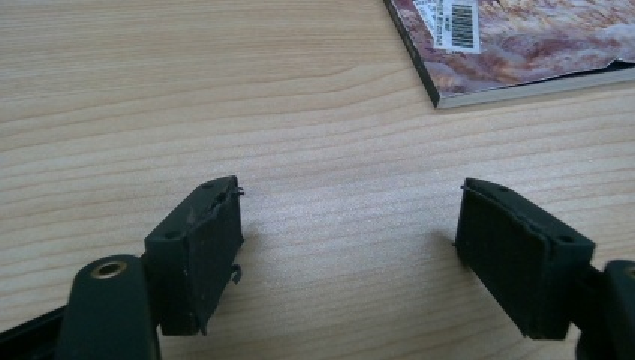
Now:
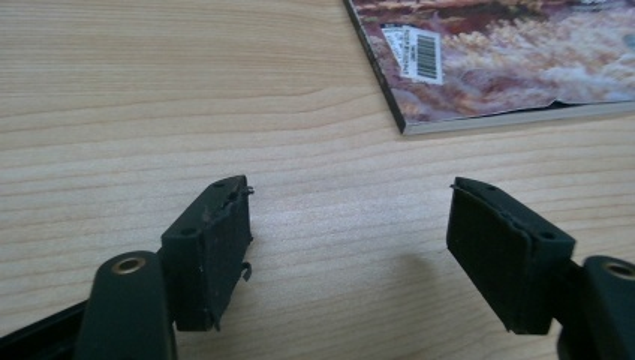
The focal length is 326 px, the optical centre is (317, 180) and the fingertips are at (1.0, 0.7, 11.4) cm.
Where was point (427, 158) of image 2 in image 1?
[464, 131]
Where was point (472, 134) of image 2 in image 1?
[515, 104]
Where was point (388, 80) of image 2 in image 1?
[420, 53]
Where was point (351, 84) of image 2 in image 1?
[382, 61]
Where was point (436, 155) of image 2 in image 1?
[474, 127]
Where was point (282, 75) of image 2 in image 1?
[311, 57]
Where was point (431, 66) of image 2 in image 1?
[467, 35]
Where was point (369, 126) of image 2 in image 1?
[401, 102]
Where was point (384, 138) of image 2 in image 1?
[417, 113]
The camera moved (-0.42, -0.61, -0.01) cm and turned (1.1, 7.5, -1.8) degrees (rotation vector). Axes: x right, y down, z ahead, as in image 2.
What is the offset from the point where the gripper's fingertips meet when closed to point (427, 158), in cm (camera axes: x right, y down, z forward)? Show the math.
Match in image 1: (464, 131)
Lens distortion: small
Without the rotation = (464, 131) rotated by (-1.1, -7.5, 1.8) degrees = (416, 143)
Parallax in y = 143 − 158 = -15 px
Pixels from centre = 143 − 180 = -37 px
Depth = (focal length × move down − pixels from centre × move ahead) ÷ parallax = (326 × (-0.61) − (-37) × (-0.01)) ÷ (-15) = (-198.86 − 0.37) ÷ (-15) = -199.23 ÷ (-15) = 13.3 cm
Right of the camera = (x − centre x) × depth ÷ focal length = (427 − 317) × 13.3 ÷ 326 = 4.5 cm
Down from the camera = (y − centre y) × depth ÷ focal length = (158 − 180) × 13.3 ÷ 326 = -0.9 cm
From the fingertips = (right, down, depth) − fingertips = (4.5, -0.9, 13.3) − (1.0, 0.7, 11.4) = (3.5, -1.6, 1.9) cm
Between the fingers? no
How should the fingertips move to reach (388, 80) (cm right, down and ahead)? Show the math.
Match in image 1: (420, 53)
Lens distortion: small
Without the rotation = (420, 53) rotated by (-1.1, -7.5, 1.8) degrees = (378, 67)
Parallax in y = 67 − 80 = -13 px
Pixels from centre = 67 − 180 = -113 px
Depth = (focal length × move down − pixels from centre × move ahead) ÷ parallax = (326 × (-0.61) − (-113) × (-0.01)) ÷ (-13) = (-198.86 − 1.13) ÷ (-13) = -199.99 ÷ (-13) = 15.4 cm
Right of the camera = (x − centre x) × depth ÷ focal length = (388 − 317) × 15.4 ÷ 326 = 3.4 cm
Down from the camera = (y − centre y) × depth ÷ focal length = (80 − 180) × 15.4 ÷ 326 = -4.7 cm
From the fingertips = (right, down, depth) − fingertips = (3.4, -4.7, 15.4) − (1.0, 0.7, 11.4) = (2.4, -5.4, 4.0) cm
Between the fingers? no
